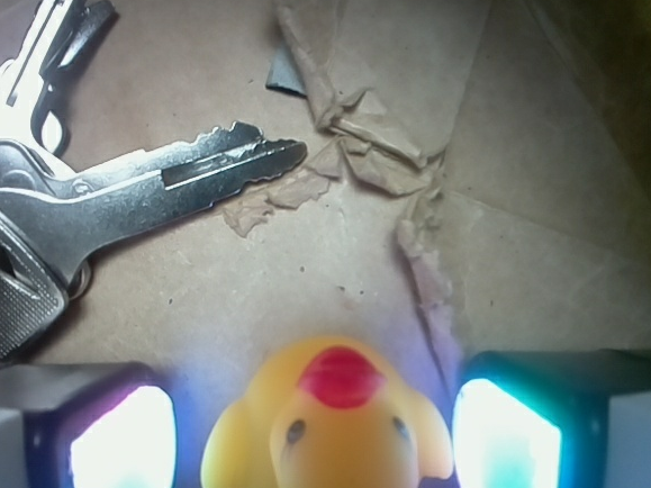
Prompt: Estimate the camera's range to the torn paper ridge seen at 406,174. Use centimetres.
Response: 7.0

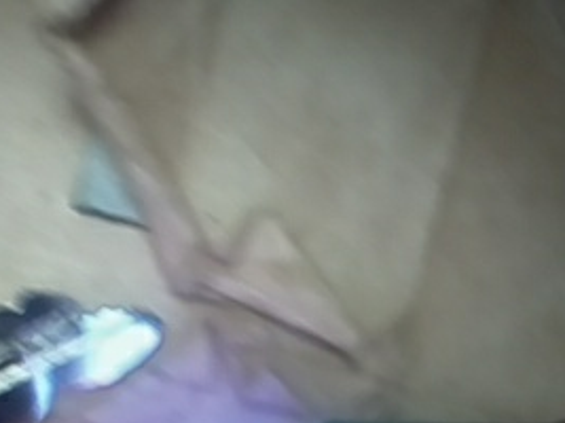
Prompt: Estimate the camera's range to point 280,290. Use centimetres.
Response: 7.3

